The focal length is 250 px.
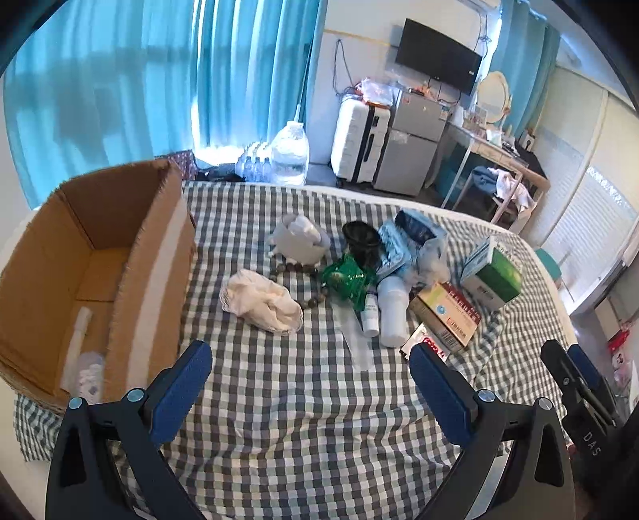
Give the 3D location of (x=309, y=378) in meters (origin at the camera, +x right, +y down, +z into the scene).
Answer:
(0.000, 0.113, 0.252)

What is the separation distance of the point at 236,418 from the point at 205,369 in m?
0.160

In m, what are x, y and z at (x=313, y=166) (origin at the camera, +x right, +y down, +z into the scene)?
(0.027, -0.857, 1.830)

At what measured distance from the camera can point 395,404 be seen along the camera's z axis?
9.47 inches

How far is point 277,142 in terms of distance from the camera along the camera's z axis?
132.2 centimetres

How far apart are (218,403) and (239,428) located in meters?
0.034

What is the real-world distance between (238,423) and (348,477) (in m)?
0.126

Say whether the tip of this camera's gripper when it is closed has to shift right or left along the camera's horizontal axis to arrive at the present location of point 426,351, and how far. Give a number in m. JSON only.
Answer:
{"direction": "right", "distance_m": 0.050}

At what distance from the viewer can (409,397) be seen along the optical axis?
0.248 m

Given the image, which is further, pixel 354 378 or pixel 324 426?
pixel 354 378

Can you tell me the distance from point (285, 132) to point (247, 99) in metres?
0.633

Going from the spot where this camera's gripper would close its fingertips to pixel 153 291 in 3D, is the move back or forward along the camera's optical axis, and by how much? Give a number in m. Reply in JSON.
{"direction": "forward", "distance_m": 0.049}

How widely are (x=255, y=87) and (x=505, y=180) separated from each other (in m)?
1.880

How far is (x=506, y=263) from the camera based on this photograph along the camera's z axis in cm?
30.4

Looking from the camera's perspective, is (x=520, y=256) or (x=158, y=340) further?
(x=520, y=256)

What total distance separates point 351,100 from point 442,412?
1.696 meters

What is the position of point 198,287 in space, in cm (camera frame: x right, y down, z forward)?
(-14.9, 1.8, 30.5)

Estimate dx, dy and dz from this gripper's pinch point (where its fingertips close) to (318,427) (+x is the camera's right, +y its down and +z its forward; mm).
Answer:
(9, 122, 87)

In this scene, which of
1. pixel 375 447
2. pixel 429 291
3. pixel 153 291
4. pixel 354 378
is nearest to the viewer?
pixel 153 291

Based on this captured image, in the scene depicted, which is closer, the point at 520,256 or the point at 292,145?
the point at 520,256

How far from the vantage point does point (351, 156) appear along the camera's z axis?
1.489 m

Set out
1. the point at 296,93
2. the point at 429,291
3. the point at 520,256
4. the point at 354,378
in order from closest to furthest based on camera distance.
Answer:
the point at 354,378
the point at 429,291
the point at 520,256
the point at 296,93

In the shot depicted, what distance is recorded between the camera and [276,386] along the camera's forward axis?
242mm

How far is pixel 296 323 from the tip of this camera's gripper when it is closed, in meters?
0.160

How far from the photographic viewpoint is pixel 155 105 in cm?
99.8

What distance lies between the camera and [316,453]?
199 millimetres

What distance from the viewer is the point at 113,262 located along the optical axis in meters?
0.290
